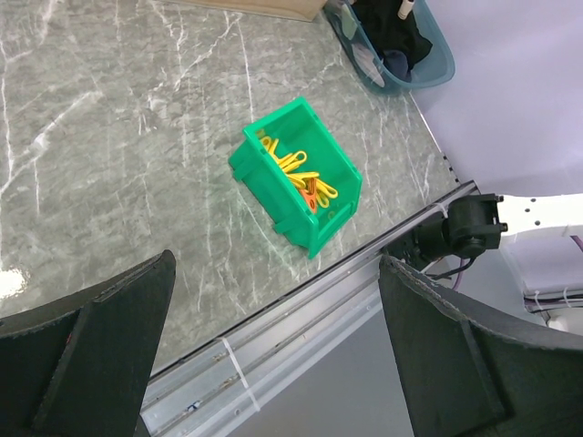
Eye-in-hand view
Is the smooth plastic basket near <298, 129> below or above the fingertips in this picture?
above
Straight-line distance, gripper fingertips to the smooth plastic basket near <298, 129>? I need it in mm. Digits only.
383
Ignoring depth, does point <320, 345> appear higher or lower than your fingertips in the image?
lower
